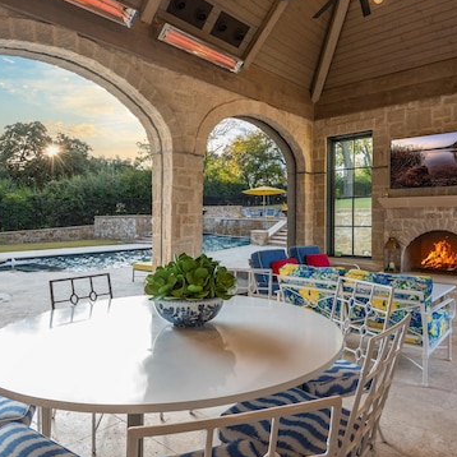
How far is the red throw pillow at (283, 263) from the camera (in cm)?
495.3
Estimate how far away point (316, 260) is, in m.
5.463
